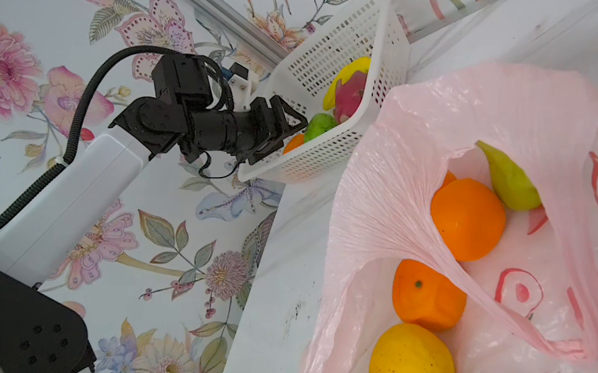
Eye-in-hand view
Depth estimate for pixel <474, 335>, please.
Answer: 32.8 cm
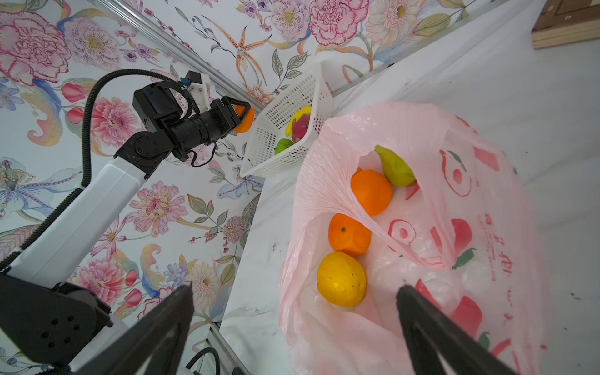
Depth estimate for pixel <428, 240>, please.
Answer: 30.4 cm
